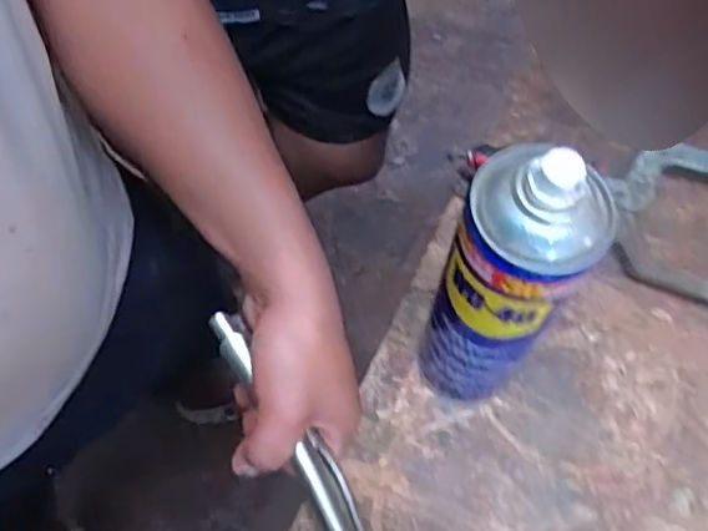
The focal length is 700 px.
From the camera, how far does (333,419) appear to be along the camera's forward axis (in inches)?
15.48

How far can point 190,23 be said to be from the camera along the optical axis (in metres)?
0.380

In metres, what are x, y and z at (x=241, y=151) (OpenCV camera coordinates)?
(-0.063, -0.064, 0.392)

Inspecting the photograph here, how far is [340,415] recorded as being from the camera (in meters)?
0.395

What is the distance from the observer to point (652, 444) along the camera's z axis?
0.453 metres

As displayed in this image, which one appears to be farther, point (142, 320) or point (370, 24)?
point (370, 24)

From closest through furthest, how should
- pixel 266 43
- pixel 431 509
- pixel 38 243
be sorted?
pixel 38 243 < pixel 431 509 < pixel 266 43

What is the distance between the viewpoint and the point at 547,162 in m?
0.278

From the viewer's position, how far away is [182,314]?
0.608m

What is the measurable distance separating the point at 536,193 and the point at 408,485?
9.13 inches

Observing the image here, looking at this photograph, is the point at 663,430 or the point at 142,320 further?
the point at 142,320

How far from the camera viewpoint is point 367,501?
1.414ft

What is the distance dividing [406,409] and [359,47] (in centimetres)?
48.2

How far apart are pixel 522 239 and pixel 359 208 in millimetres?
1258

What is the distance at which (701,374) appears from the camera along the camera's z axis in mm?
476

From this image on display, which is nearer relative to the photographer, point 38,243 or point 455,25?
point 38,243

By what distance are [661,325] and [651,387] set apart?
0.045 meters

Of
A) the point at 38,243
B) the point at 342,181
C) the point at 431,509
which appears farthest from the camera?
the point at 342,181

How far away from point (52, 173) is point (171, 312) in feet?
0.908

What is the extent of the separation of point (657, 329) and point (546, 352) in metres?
0.081

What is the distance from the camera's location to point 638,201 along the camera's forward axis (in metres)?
0.515

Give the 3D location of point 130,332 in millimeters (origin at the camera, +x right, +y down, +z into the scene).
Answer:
(-189, 56, 591)

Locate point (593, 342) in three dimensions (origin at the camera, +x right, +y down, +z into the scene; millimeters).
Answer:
(165, 53, 482)
